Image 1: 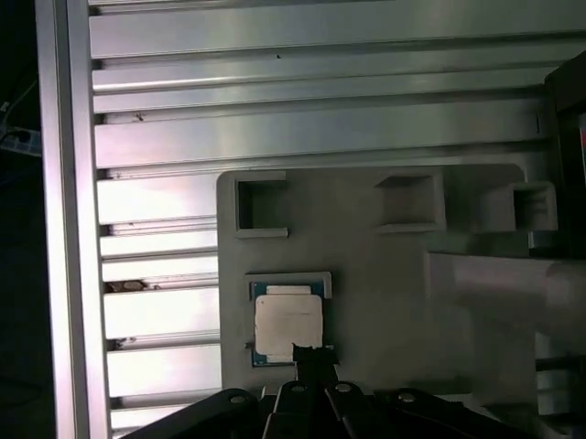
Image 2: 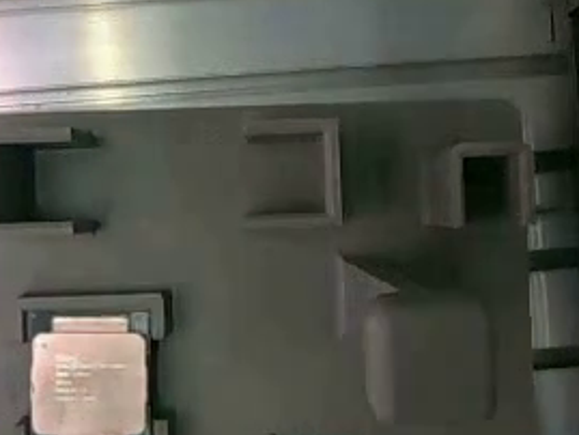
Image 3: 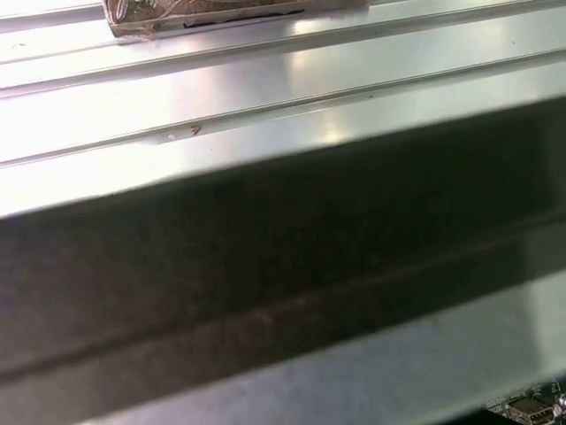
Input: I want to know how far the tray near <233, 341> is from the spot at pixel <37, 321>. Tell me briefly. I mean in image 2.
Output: About 75 millimetres, straight-line.
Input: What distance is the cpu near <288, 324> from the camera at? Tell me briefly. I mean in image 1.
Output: About 231 millimetres.
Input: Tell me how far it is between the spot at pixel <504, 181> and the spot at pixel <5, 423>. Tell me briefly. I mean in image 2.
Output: roughly 211 millimetres
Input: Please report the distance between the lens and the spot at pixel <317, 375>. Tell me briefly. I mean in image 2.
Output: About 339 millimetres.
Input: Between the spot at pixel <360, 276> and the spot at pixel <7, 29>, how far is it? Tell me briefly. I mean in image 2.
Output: roughly 172 millimetres
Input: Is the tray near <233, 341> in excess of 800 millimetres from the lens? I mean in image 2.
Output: nope
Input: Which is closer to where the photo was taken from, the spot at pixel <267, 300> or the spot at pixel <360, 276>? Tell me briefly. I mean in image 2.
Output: Closer: the spot at pixel <360, 276>
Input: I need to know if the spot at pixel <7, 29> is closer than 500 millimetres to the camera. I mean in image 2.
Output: yep
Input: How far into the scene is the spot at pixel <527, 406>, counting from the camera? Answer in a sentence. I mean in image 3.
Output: That's 174 millimetres.
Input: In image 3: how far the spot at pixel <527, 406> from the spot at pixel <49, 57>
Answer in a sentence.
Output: My estimate is 307 millimetres.
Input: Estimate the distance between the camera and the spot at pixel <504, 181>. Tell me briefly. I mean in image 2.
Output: 318 millimetres or so.
